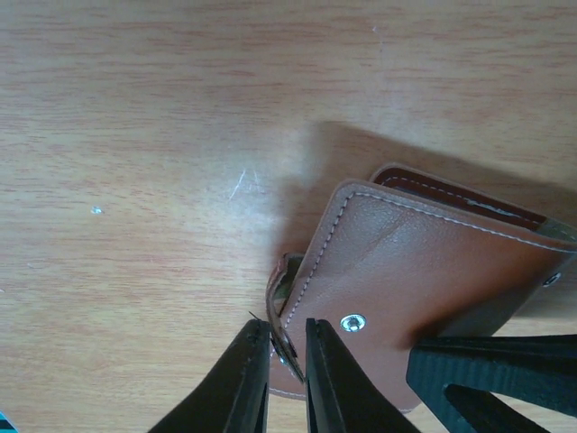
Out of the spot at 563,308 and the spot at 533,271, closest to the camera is the spot at 533,271.
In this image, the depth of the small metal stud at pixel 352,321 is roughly 12.5 centimetres.
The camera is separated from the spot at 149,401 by 19.2 centimetres.
